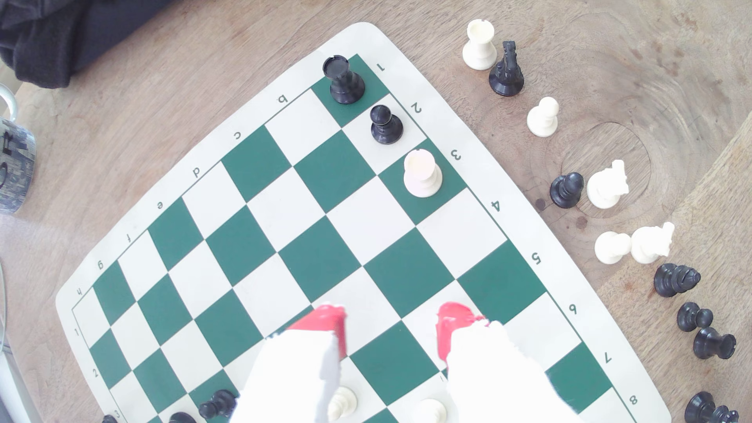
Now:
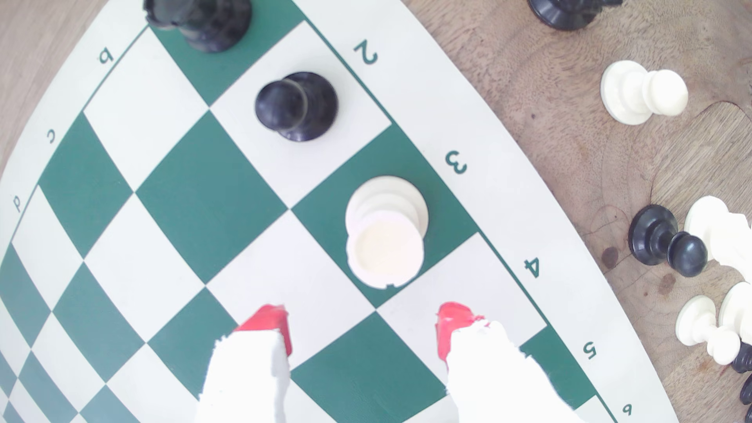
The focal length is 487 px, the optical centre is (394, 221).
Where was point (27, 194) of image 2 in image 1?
[208, 166]
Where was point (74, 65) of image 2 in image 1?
[259, 100]
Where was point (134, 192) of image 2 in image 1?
[292, 166]
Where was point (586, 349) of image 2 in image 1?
[534, 257]
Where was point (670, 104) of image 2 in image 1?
[547, 109]
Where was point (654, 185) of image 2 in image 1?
[562, 167]
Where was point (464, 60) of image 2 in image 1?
[460, 111]
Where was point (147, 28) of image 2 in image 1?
[309, 89]
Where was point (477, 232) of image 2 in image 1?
[466, 187]
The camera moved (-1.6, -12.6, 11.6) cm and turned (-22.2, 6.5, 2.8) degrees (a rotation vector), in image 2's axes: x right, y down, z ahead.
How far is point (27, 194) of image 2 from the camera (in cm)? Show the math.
In image 1: (208, 166)
Lens distortion: too large to triangulate
Depth ≈ 13.2 cm
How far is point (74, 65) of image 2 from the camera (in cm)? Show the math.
In image 1: (259, 100)
Lens distortion: too large to triangulate
Depth ≈ 12.2 cm
